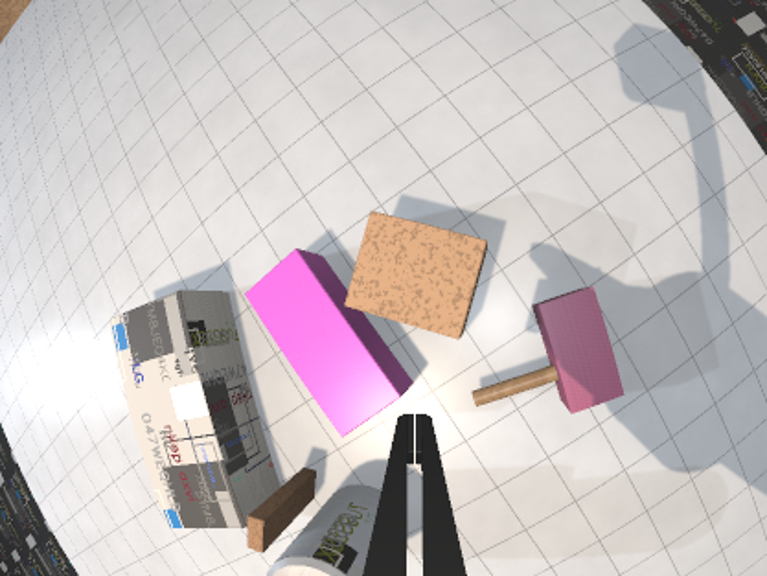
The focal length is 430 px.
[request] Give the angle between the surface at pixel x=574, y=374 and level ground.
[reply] 0°
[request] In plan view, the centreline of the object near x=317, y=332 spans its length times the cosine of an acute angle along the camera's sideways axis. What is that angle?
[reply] 53°
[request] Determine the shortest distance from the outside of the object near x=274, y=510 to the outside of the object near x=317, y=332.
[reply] 0.06 m
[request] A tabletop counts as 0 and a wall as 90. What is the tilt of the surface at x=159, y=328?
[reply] 0°
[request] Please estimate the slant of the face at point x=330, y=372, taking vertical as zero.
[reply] 90°
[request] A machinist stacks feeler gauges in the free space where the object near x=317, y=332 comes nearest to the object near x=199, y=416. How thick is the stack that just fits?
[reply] 0.05 m
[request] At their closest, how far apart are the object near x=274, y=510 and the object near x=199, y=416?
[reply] 0.02 m
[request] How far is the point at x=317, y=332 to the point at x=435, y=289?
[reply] 0.08 m
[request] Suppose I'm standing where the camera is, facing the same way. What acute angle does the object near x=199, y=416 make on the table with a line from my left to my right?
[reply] 76°
